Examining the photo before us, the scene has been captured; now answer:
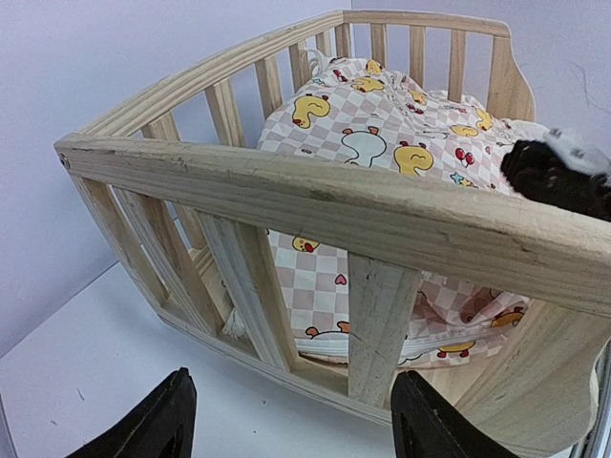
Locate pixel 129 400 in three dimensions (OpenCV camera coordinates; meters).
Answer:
(-0.212, 0.225, 0.335)

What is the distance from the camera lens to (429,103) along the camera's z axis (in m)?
0.40

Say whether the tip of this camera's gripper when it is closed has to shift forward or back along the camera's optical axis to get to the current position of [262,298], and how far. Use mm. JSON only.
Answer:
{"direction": "forward", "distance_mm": 71}

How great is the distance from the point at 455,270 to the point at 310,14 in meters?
0.78

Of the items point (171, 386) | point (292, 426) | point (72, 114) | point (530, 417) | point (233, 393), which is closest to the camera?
point (171, 386)

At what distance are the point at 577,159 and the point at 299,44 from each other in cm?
39.3

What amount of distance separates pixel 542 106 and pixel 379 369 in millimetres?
769

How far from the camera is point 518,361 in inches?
4.05

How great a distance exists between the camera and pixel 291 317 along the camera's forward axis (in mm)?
246

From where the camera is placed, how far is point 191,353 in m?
0.38

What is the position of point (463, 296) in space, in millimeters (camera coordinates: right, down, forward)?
(137, 59, 238)

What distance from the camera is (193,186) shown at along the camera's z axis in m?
0.13

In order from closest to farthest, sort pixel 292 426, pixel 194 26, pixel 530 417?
pixel 530 417 → pixel 292 426 → pixel 194 26

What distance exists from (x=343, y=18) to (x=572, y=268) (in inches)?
22.97

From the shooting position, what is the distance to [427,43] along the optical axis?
2.307 ft

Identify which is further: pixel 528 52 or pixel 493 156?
pixel 528 52

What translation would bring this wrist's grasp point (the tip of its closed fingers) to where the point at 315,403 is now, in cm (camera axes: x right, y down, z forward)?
(2.1, 14.3, 22.5)

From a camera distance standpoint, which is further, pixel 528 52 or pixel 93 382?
pixel 528 52

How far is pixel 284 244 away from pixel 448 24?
17.88 inches

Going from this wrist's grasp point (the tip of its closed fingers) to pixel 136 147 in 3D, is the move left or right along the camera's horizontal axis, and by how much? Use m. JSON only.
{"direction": "left", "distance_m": 0.077}

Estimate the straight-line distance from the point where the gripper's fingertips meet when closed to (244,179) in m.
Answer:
0.07

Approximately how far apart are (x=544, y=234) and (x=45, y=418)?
0.55 meters

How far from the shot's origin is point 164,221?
0.18 meters

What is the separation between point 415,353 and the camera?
0.770ft

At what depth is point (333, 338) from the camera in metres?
0.24

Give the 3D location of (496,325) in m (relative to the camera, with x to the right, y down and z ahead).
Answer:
(0.169, 0.086, 0.230)
